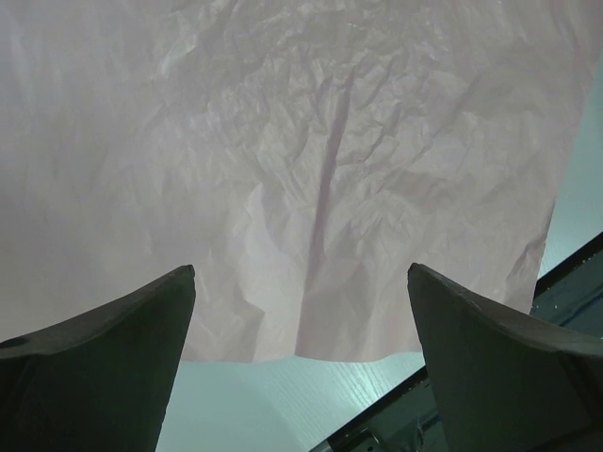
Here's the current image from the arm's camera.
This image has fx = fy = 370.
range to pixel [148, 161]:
26.6 cm
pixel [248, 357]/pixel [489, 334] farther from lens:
pixel [248, 357]
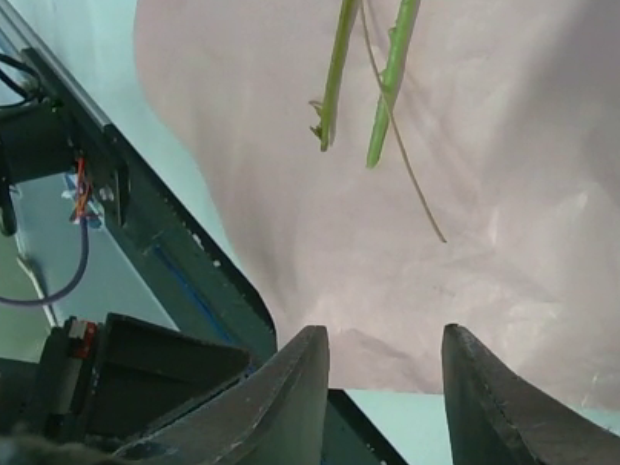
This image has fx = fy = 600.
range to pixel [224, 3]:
31.9 cm
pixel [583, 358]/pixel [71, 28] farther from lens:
pixel [71, 28]
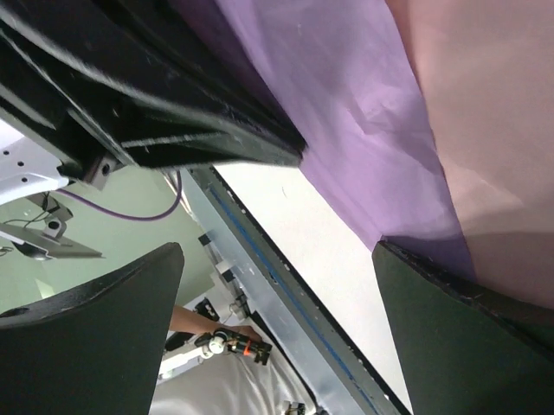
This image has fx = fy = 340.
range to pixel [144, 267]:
10.9 cm
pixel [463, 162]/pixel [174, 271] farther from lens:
pixel [174, 271]
